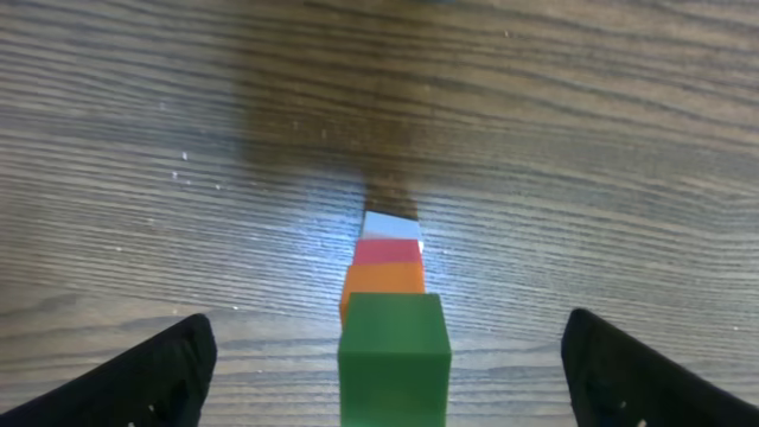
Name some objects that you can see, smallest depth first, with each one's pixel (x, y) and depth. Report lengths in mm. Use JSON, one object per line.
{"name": "green block", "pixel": [395, 352], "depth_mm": 89}
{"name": "orange block", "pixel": [402, 276], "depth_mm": 127}
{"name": "pink block", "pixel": [367, 252], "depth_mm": 147}
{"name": "light blue block", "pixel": [376, 225], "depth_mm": 171}

